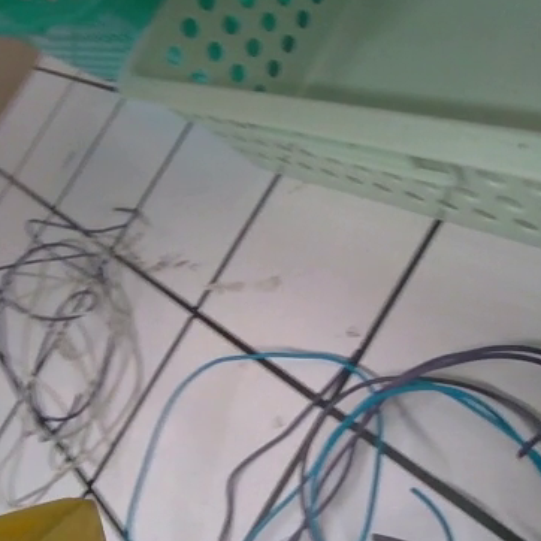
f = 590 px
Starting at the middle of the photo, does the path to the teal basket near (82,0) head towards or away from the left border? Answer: towards
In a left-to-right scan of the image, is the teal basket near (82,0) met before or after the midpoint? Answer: before
